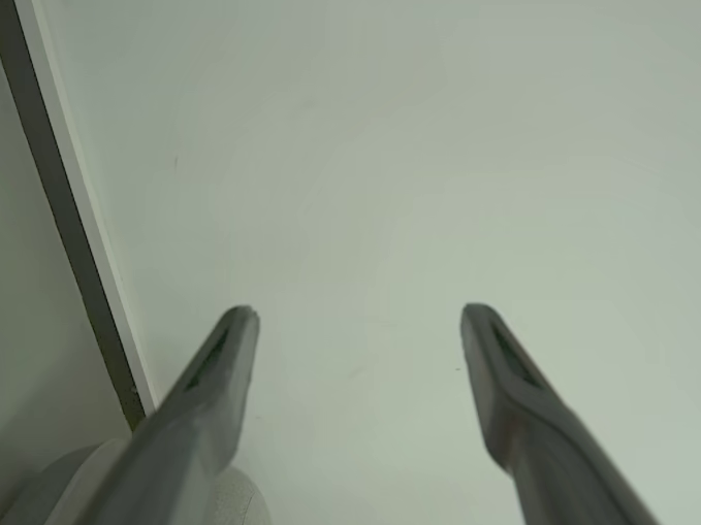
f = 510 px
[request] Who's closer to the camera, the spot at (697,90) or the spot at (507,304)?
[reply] spot at (697,90)
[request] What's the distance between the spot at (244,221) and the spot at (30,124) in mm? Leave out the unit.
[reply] 300
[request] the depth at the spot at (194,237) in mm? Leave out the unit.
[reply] 715
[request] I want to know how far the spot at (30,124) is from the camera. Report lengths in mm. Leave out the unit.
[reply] 646
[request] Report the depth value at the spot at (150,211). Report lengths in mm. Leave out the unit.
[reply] 701
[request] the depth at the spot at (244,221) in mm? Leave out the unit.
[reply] 696
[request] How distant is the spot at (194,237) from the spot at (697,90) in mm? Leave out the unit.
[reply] 648
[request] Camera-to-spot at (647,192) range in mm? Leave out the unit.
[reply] 623
